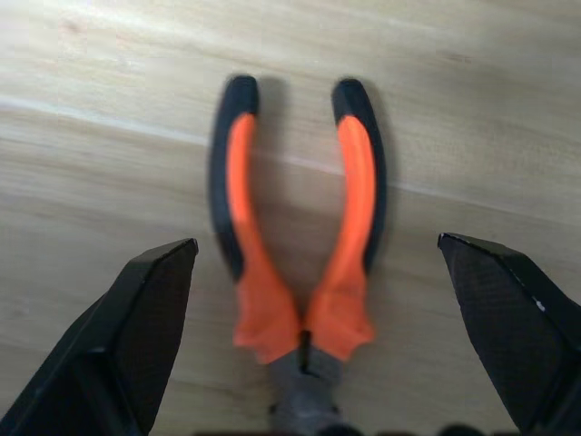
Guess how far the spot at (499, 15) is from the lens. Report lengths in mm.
In this image, the depth of the spot at (499, 15) is roughly 151 mm.
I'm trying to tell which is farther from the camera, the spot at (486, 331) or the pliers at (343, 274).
As for the spot at (486, 331) and the pliers at (343, 274), the farther away is the pliers at (343, 274).
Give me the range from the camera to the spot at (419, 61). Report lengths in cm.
Measured from the camera, the spot at (419, 61) is 14.4 cm away.
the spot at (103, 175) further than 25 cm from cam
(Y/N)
N
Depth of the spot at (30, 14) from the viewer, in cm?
The distance from the camera to the spot at (30, 14) is 13.3 cm.
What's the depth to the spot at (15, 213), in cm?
In this image, the depth of the spot at (15, 213) is roughly 12.2 cm.
